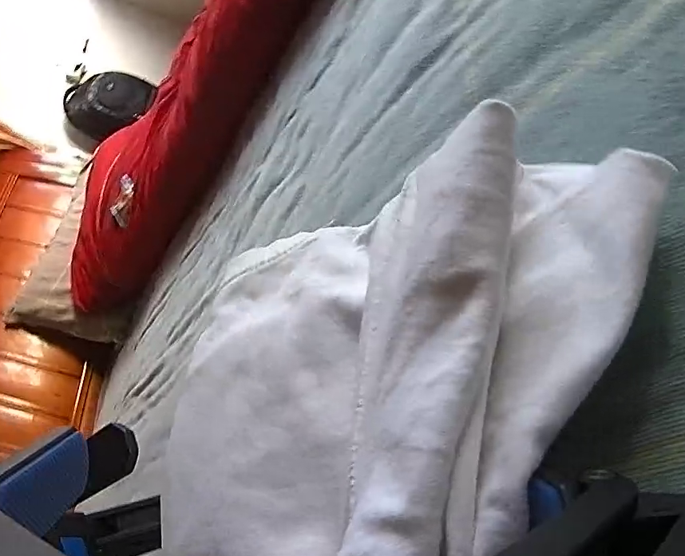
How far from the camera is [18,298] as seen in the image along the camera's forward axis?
151.8 cm

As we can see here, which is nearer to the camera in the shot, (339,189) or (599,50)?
(599,50)

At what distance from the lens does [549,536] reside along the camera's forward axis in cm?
7.2

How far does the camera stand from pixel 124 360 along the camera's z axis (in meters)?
1.192

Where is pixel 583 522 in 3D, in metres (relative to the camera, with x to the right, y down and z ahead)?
(0.035, 0.034, 0.075)

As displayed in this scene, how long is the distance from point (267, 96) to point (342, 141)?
14.00 inches

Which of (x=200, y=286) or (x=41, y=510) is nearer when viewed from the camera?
(x=41, y=510)

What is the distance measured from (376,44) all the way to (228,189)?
38.6cm

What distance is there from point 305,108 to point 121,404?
0.716 metres

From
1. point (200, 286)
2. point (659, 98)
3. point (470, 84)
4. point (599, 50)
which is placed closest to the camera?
point (659, 98)

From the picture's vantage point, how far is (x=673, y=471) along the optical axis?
13.1 centimetres

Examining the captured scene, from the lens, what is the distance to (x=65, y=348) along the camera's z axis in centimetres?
156.4

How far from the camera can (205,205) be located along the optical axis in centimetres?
88.8

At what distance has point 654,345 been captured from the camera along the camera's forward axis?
15.1 cm

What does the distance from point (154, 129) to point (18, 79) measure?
1.439 metres

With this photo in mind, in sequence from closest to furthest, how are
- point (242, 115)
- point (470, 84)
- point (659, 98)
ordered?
point (659, 98), point (470, 84), point (242, 115)

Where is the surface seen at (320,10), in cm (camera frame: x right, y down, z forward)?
(-1.9, -29.8, 61.5)

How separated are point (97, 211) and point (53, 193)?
0.580 metres

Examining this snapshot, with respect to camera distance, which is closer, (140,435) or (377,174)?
(377,174)

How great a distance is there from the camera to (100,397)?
1426 millimetres

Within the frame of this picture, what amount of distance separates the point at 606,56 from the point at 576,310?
12.8cm

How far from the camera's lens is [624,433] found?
149mm

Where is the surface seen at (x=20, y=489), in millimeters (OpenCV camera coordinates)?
(-61, 40, 96)
